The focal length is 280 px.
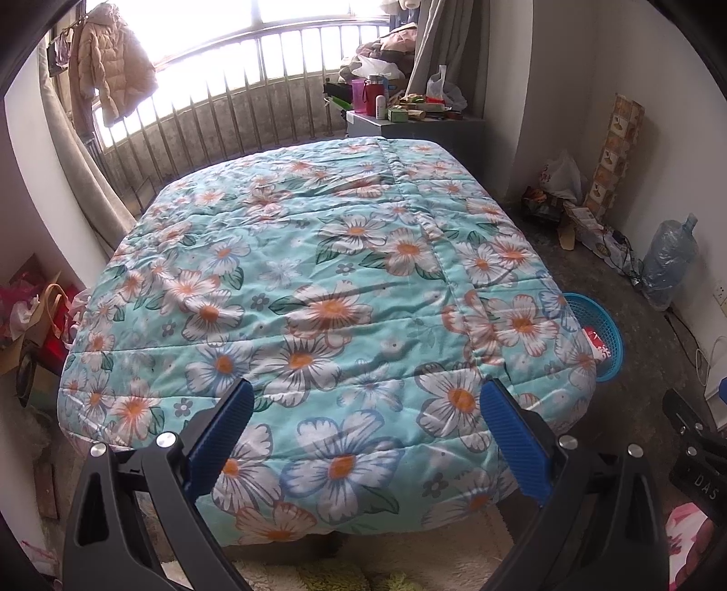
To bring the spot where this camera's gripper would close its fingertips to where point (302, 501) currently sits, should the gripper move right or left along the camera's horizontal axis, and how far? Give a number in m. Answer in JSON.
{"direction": "left", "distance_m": 0.036}

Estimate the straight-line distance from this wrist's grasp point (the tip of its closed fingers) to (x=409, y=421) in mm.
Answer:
63

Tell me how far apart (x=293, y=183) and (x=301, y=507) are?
0.40 metres

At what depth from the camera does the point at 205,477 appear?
6.1 centimetres

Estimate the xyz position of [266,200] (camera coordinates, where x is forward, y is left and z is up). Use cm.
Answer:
(35.5, 13.5, 14.6)

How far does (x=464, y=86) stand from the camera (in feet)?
3.46

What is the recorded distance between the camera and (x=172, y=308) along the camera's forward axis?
9.17 inches

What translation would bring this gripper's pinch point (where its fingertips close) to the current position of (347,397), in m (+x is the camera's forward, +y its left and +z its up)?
(0.051, 0.011, -0.027)

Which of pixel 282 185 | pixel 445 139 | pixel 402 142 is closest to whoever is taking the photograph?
pixel 282 185

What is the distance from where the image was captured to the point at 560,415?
0.17 m

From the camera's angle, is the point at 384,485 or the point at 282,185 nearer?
the point at 384,485

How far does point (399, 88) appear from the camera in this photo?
1210mm

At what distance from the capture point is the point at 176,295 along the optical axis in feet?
0.79

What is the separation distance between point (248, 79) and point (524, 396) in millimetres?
2402

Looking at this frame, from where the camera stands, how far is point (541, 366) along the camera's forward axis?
0.641ft

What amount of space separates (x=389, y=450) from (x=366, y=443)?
0.048ft

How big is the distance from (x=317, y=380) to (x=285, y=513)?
3.79 inches

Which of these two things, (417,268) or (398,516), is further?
(417,268)

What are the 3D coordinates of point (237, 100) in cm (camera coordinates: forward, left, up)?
(156.6, 96.5, 157.0)

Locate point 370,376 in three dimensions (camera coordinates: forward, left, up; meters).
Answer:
(0.192, -0.005, -0.050)

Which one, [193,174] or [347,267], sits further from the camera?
[193,174]

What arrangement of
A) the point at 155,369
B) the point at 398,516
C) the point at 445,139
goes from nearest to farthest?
1. the point at 398,516
2. the point at 155,369
3. the point at 445,139

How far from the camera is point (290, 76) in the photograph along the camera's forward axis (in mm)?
1563

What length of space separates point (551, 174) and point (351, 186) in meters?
1.32

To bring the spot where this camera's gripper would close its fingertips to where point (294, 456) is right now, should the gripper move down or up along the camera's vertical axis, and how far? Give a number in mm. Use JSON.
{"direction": "down", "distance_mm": 59}

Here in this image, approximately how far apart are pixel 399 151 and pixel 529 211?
0.94 metres

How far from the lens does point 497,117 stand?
3.384ft
